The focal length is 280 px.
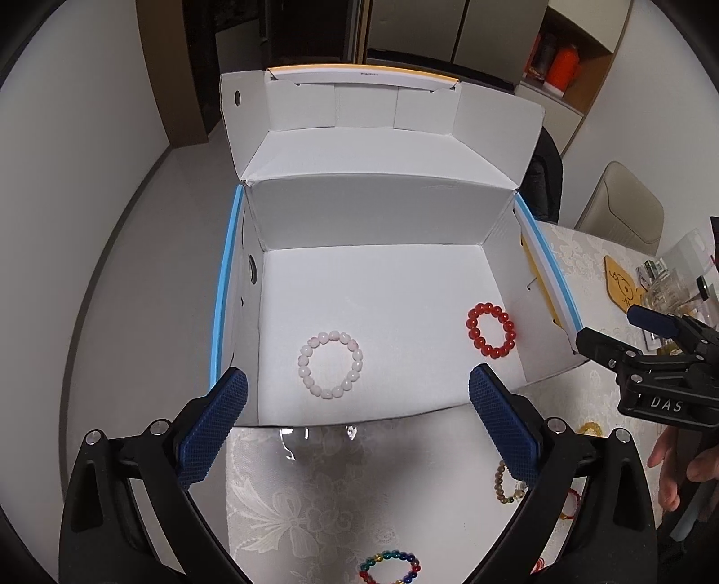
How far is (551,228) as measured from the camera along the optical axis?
17.81 inches

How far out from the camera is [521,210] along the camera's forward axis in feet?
0.95

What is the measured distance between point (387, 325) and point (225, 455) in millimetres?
238

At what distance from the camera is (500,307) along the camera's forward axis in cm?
34.8

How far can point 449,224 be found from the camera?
13.75 inches

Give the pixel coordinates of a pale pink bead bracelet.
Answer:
(331,364)

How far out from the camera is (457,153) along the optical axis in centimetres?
35.6

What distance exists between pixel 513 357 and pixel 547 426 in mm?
295

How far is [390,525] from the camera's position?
0.21 meters

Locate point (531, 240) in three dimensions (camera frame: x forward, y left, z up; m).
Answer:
(0.278, -0.208, 0.066)

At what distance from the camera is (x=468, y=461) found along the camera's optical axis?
0.25 meters

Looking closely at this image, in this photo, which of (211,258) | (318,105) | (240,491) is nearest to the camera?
(240,491)

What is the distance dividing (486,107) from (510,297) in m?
0.29

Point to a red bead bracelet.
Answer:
(490, 330)

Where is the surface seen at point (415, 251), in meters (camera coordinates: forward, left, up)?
(0.376, -0.082, 0.061)

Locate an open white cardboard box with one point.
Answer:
[471,210]

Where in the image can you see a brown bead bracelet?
(511, 484)

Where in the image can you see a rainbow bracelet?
(389,567)

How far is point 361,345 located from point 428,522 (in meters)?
0.22

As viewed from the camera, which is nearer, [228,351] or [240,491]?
[228,351]

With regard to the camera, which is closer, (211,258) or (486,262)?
(486,262)

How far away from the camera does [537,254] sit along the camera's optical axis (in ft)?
0.88
